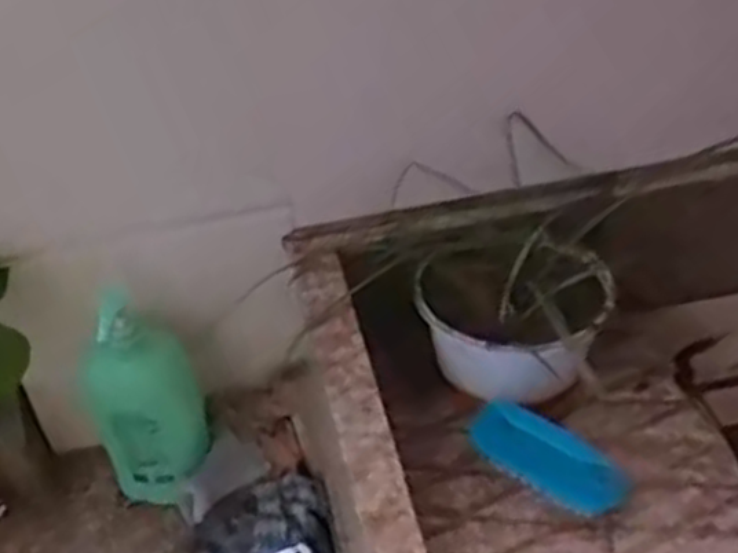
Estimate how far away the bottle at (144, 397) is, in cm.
93.3
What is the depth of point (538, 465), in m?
0.77
